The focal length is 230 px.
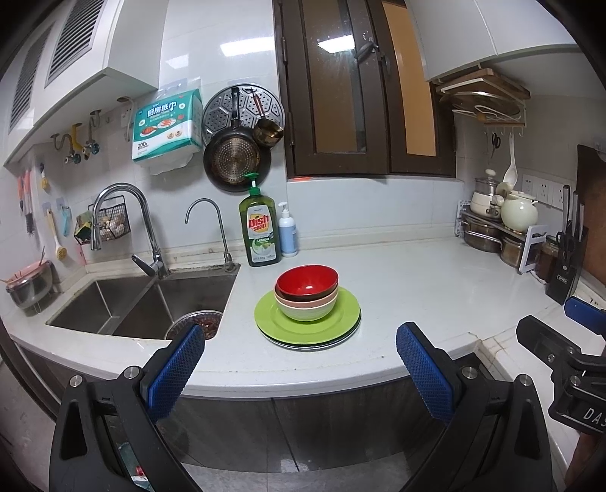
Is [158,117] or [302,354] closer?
[302,354]

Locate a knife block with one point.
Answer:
(568, 265)

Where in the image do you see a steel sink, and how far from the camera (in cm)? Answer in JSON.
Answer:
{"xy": [151, 303], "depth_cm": 64.3}

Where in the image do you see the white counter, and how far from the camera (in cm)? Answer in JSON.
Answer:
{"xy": [416, 288], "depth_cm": 51.5}

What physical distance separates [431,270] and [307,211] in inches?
17.14

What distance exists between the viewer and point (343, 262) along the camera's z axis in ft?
2.243

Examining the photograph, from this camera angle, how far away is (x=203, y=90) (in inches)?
22.34

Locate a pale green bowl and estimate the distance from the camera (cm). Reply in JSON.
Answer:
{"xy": [307, 312], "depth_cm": 39.2}

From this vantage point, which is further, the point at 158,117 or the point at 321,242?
the point at 321,242

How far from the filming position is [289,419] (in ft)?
1.248

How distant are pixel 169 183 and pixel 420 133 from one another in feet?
3.118

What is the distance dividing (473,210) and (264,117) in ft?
2.649

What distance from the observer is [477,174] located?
0.705 metres

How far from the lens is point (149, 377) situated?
0.204 ft

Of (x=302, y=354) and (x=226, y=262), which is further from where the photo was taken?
(x=226, y=262)

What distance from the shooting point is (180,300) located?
72.3 centimetres

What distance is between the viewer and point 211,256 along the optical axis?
0.777 m

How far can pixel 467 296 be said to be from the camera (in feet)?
1.471

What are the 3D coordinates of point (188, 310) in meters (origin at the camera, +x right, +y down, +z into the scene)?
(-0.396, 0.190, 0.739)

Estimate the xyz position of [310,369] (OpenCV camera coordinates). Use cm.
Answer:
(1.6, 17.6, 33.2)

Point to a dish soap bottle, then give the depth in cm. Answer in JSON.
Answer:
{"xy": [259, 227], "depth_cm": 65.1}

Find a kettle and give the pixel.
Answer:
[519,214]

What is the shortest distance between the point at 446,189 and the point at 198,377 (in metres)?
0.971
